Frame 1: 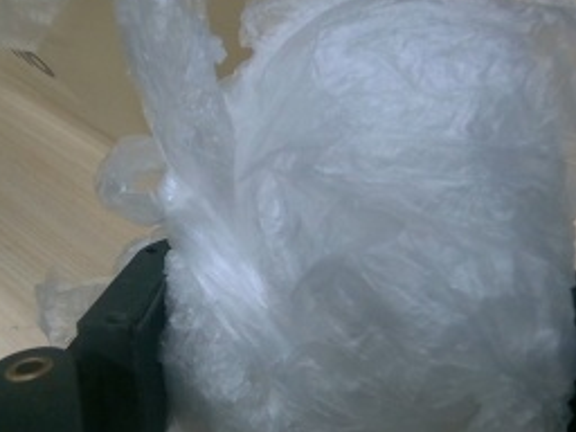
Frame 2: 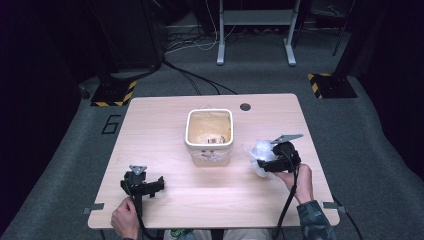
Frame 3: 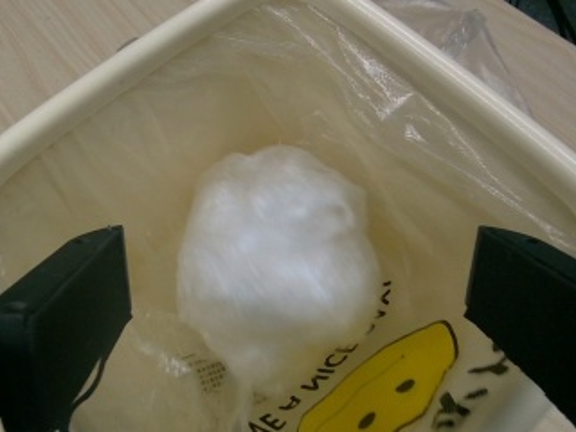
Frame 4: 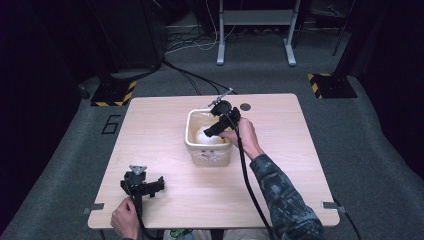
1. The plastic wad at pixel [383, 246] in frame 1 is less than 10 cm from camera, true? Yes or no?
yes
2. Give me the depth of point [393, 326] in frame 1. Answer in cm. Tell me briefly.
The camera sees point [393, 326] in frame 1 at a depth of 6.6 cm.
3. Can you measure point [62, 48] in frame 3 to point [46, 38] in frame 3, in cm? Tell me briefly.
Going straight from point [62, 48] in frame 3 to point [46, 38] in frame 3 covers 1.9 cm.
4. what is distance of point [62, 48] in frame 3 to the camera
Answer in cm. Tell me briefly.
Point [62, 48] in frame 3 has a depth from the camera of 31.2 cm.
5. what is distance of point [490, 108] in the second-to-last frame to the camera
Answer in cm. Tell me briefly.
The estimated depth of point [490, 108] in the second-to-last frame from the camera is 14.0 cm.
